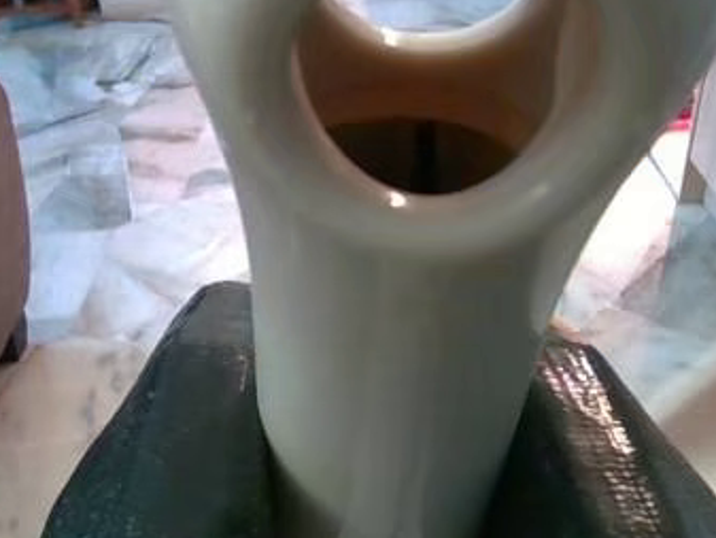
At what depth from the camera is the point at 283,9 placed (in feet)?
0.201

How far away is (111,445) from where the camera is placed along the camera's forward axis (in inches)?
2.76

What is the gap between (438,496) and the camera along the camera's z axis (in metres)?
0.068

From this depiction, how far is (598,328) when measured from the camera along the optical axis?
1282 millimetres

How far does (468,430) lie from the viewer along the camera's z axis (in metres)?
0.064

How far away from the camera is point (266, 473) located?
0.218 feet

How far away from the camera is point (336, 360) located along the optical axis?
59 mm

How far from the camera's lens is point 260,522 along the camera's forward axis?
0.201ft

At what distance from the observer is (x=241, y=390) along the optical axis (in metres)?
0.069
